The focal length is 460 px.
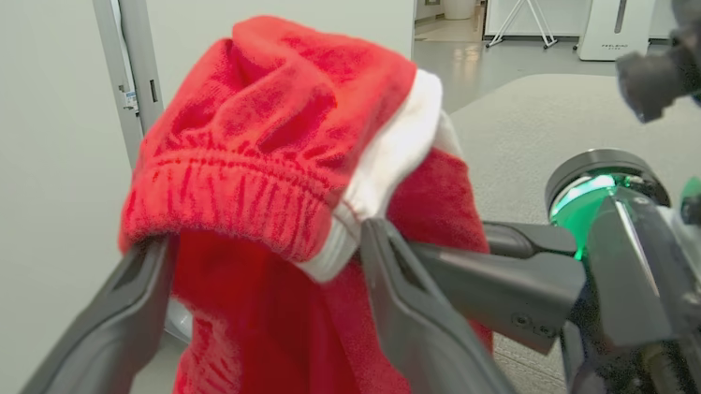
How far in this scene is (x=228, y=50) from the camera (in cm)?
11.1

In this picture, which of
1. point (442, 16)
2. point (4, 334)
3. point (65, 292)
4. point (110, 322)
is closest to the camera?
point (110, 322)

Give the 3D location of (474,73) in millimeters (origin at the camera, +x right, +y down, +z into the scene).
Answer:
(788, -799, 3193)

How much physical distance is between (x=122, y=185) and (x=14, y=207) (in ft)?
0.54

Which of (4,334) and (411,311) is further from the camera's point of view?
(4,334)

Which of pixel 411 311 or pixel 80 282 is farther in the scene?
pixel 80 282

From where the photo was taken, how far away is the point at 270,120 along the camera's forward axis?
101 mm

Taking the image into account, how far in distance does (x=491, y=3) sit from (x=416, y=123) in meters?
4.14

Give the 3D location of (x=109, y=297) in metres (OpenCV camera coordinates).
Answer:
(-0.042, 0.018, 0.074)

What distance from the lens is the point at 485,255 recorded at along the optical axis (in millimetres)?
149

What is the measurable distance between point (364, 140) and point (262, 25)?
4.2 cm

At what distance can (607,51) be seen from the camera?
128.17 inches

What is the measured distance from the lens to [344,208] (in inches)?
4.16

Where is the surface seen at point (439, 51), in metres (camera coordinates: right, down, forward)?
(0.694, -1.159, 3.893)

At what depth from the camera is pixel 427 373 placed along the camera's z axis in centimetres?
7.3

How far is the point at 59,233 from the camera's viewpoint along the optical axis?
1.922 ft

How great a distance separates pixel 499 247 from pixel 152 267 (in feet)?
0.36

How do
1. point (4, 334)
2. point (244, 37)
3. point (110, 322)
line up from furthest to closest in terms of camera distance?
point (4, 334)
point (244, 37)
point (110, 322)

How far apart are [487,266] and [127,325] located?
0.344 feet

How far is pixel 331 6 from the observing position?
3.456 ft

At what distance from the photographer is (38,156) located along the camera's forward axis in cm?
54.1

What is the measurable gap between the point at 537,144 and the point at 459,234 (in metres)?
0.65

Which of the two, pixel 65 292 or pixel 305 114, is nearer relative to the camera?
pixel 305 114
